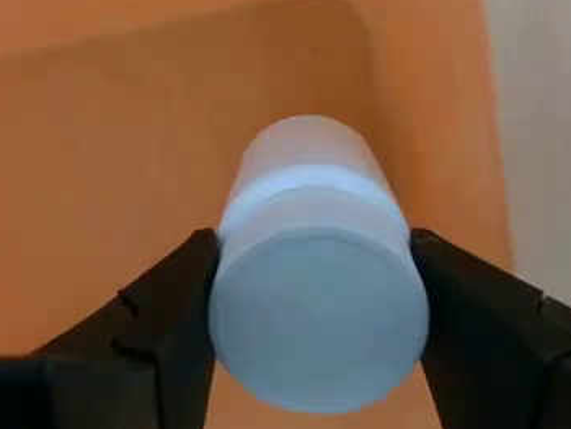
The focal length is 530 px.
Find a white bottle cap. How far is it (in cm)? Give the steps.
Location: (318, 314)
Edge pixels: (221, 254), (416, 274)
Apparent size = √((416 - 221)² + (274 - 254)²) = 196 px
Physical size ≈ 3.3 cm
Distance from the camera = focal length · physical size / apparent size = 530 · 3.3 / 196 = 8.9 cm
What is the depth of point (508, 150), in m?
0.157
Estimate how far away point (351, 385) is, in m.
0.093
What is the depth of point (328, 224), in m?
0.087
